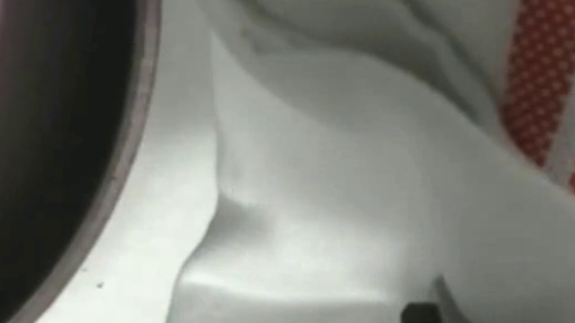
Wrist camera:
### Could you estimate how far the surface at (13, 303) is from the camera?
Around 9.6 in.

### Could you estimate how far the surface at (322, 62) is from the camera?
Around 5.8 in.

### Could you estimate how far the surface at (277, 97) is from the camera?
Around 6.0 in.

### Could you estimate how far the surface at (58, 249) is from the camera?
Around 9.4 in.

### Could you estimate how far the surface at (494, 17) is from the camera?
Around 5.7 in.

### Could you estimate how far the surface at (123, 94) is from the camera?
Around 8.8 in.

